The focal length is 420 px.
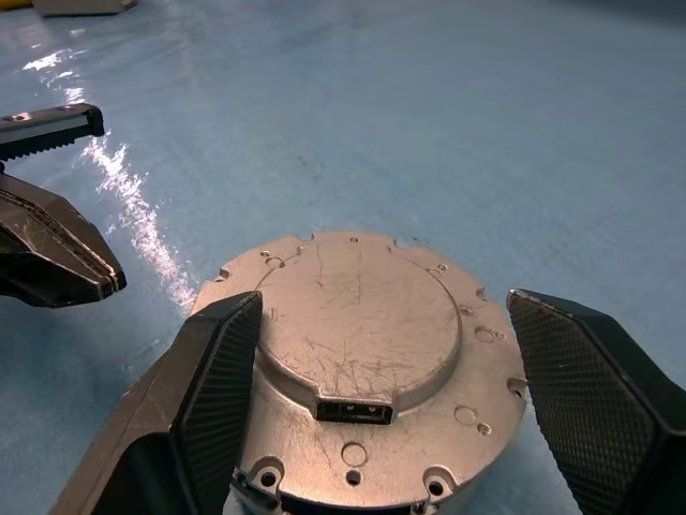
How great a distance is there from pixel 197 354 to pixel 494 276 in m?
0.143

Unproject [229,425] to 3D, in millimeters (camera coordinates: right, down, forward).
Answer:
(-20, 32, 79)

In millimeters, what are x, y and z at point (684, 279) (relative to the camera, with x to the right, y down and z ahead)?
(144, 9, 174)

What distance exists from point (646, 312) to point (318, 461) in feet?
0.493

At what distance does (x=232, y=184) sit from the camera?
0.823ft

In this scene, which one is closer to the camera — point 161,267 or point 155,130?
point 161,267

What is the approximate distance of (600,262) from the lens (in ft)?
0.600

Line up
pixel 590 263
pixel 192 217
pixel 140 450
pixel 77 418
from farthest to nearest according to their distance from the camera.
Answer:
pixel 192 217, pixel 590 263, pixel 77 418, pixel 140 450

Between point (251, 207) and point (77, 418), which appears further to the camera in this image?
point (251, 207)

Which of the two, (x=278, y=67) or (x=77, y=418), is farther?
(x=278, y=67)

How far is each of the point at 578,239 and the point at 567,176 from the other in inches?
2.00

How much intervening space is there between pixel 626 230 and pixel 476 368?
0.484 feet

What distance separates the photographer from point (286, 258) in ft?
0.406

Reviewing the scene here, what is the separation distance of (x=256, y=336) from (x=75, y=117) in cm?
13.1

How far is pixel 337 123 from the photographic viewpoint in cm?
29.2

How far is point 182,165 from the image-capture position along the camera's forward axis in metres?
0.270

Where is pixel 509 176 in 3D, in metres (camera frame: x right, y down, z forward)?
(0.095, -0.045, 0.232)

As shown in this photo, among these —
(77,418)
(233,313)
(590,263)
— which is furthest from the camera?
(590,263)

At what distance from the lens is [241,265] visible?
124 millimetres

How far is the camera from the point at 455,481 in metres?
0.078

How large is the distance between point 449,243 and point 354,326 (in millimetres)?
113

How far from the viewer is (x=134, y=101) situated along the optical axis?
34.8 cm

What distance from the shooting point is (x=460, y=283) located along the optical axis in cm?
12.0
